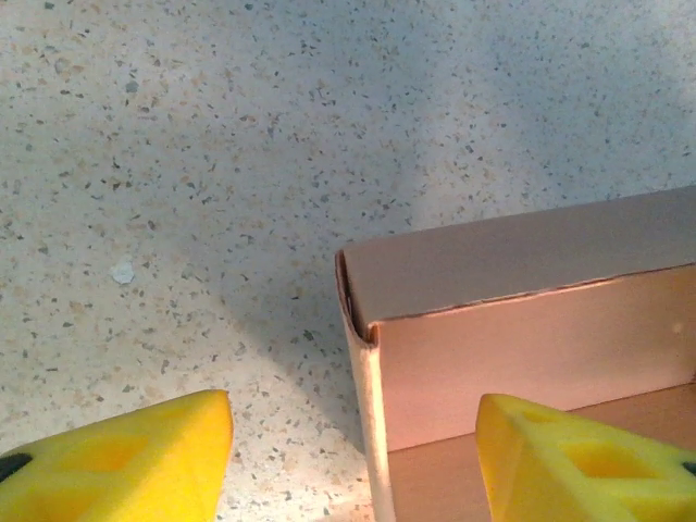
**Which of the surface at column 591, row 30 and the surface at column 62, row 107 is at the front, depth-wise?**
It's the surface at column 62, row 107.

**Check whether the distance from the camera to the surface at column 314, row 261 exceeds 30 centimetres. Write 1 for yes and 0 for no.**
0

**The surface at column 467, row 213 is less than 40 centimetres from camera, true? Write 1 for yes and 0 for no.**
1

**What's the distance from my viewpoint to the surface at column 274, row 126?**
The surface at column 274, row 126 sits about 17.9 centimetres away.

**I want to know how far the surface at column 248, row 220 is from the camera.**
Somewhere near 17.0 centimetres.

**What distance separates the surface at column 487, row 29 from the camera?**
It's about 23.1 centimetres away.

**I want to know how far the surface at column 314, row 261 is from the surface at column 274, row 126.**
Around 6.0 centimetres.

